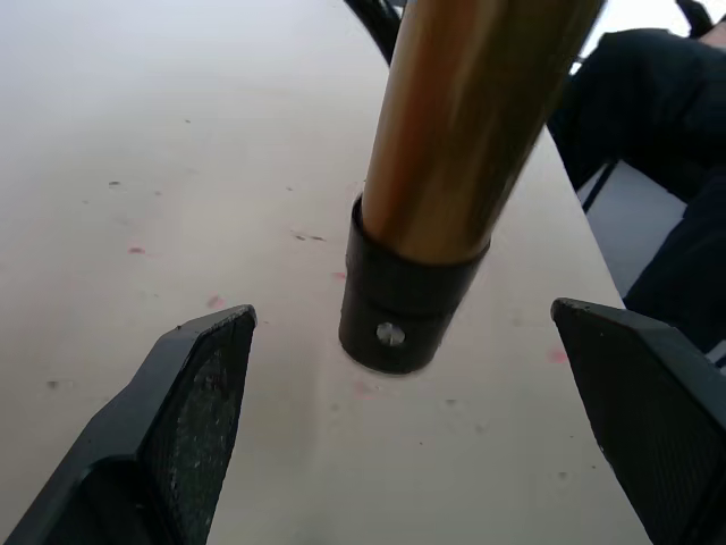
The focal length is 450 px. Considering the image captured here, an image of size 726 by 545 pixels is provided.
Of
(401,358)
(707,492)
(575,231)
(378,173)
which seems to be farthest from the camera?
(575,231)

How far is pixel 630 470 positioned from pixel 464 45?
73mm

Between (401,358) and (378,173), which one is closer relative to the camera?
(378,173)

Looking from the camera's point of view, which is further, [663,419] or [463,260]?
[463,260]

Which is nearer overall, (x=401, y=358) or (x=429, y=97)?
(x=429, y=97)

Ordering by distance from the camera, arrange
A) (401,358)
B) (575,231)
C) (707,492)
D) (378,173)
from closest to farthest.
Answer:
(707,492) < (378,173) < (401,358) < (575,231)

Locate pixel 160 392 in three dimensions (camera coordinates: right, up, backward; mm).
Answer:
(-29, -17, -63)

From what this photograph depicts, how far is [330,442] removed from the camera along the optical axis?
125 mm

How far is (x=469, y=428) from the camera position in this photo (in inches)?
5.17

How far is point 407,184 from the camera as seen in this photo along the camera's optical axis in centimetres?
7.7

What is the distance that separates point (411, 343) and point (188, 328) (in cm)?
5.0

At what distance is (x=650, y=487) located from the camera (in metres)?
0.07

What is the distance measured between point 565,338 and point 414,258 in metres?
0.04

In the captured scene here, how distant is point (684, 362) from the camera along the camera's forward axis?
6.7cm

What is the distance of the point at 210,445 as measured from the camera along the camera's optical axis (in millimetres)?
74

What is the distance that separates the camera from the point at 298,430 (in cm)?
12.6

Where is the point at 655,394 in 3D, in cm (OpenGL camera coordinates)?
(4.5, -1.9, -6.9)

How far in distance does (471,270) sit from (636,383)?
0.117ft

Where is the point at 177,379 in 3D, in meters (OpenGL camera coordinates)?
(-0.027, -0.016, -0.065)

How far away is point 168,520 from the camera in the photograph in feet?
0.20

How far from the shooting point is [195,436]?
0.07m

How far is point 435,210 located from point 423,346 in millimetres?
43
